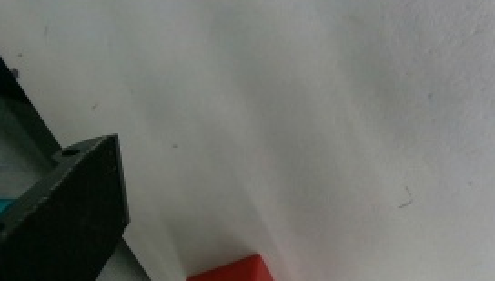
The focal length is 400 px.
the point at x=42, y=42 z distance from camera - 13.3 cm
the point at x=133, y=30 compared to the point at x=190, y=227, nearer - the point at x=133, y=30
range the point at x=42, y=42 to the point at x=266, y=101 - 7.6 cm
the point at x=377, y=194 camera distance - 13.9 cm
